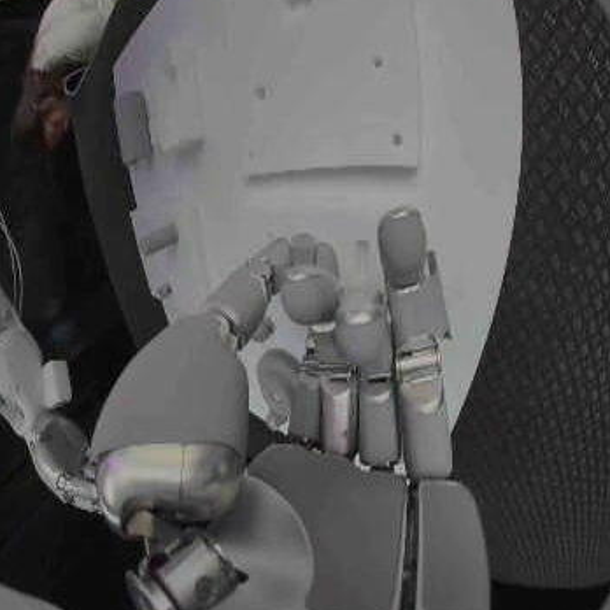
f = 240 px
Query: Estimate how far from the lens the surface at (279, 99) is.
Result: 4.7 inches
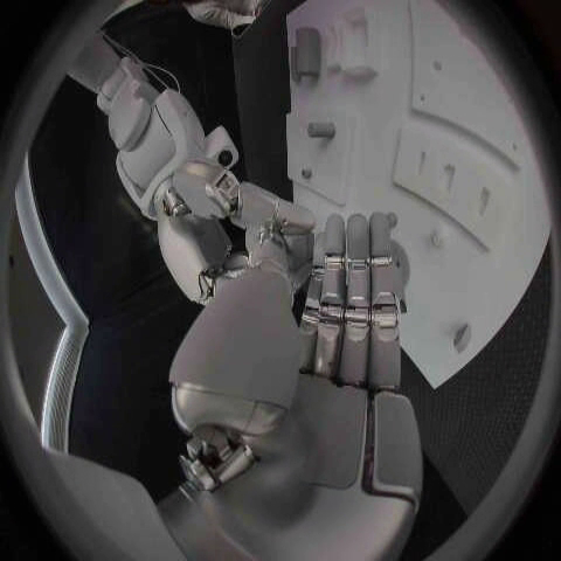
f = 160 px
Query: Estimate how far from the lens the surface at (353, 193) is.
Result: 7.6 inches
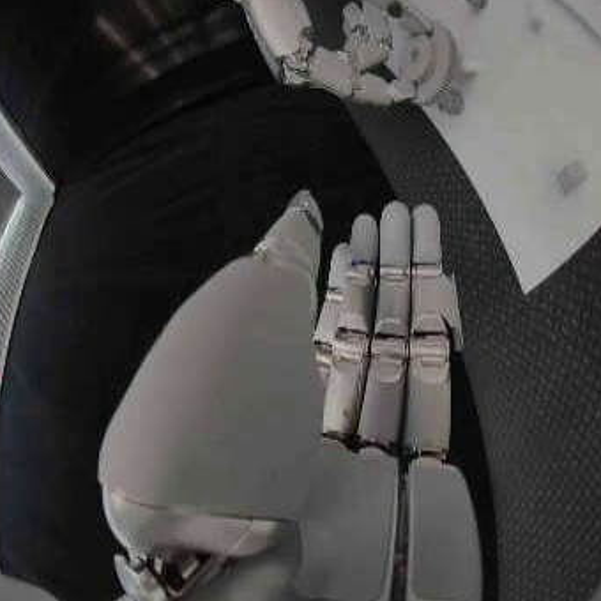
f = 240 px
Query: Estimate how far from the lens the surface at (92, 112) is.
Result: 40.0 inches
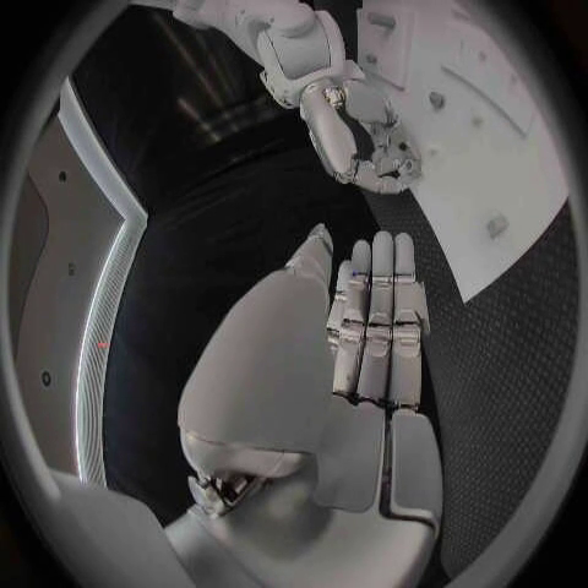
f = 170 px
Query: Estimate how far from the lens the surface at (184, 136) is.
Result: 42.1 inches
